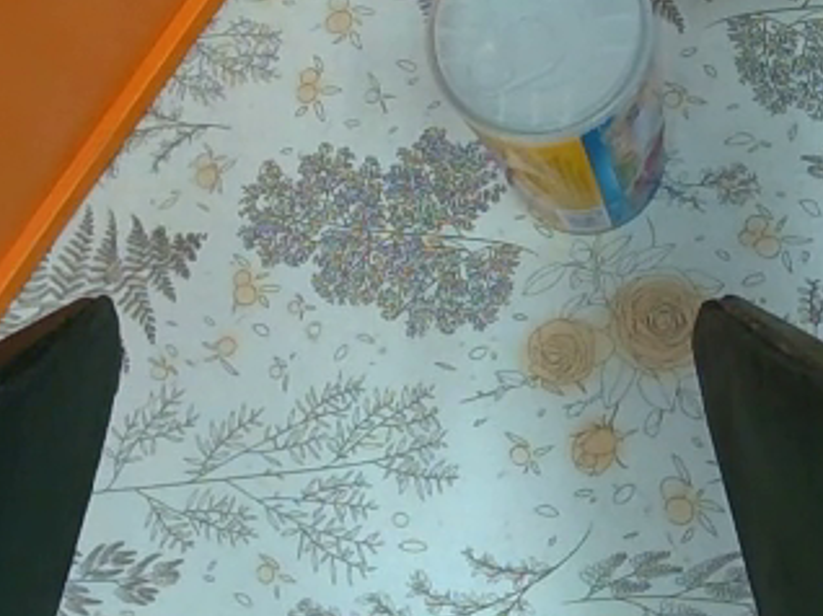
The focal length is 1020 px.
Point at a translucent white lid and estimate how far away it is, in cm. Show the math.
Position in the image: (544, 34)
Edges: (436, 5), (647, 58)
Span in the image = sqrt((647 - 436)**2 + (58 - 5)**2) = 218 px
Real span ~ 6.4 cm
Depth = focal length * real span / span in the image = 1020 * 6.4 / 218 = 29.9 cm
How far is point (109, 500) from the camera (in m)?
0.44
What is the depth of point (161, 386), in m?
0.45
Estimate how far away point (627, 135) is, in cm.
31.2
